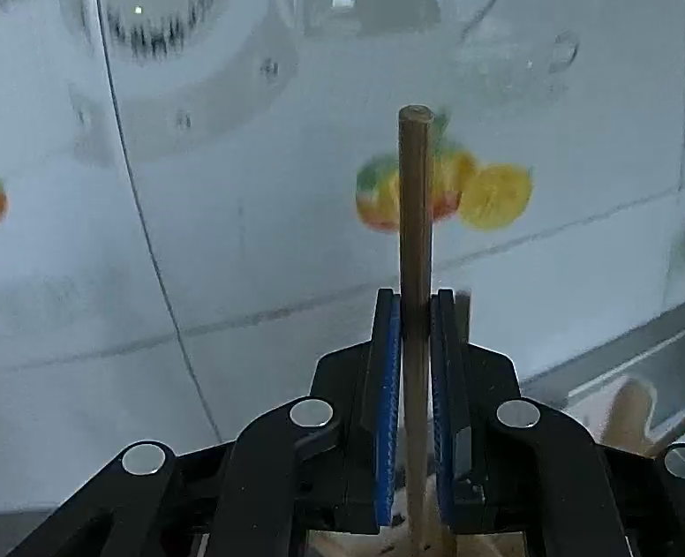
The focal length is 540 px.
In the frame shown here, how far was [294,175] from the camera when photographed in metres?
0.240

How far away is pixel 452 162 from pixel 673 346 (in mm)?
247

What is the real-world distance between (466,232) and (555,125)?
76 mm

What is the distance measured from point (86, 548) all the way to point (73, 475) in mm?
270

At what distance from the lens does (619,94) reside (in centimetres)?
27.0

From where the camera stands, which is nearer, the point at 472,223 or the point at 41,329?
the point at 41,329

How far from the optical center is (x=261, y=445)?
80 millimetres

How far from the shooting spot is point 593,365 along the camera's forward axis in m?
0.353

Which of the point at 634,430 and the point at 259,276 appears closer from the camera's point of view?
the point at 259,276

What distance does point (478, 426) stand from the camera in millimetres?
83

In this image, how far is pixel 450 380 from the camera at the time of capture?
0.093 metres

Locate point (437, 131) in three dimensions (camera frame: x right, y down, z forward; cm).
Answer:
(4.5, -6.9, 24.9)

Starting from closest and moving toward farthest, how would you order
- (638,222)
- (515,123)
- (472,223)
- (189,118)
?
(189,118) → (515,123) → (472,223) → (638,222)

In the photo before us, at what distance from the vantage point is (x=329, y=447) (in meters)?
0.084

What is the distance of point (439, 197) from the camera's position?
266 mm

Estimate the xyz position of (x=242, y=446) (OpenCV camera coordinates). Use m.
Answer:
(-0.016, 0.026, 0.080)

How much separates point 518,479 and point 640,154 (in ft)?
0.949
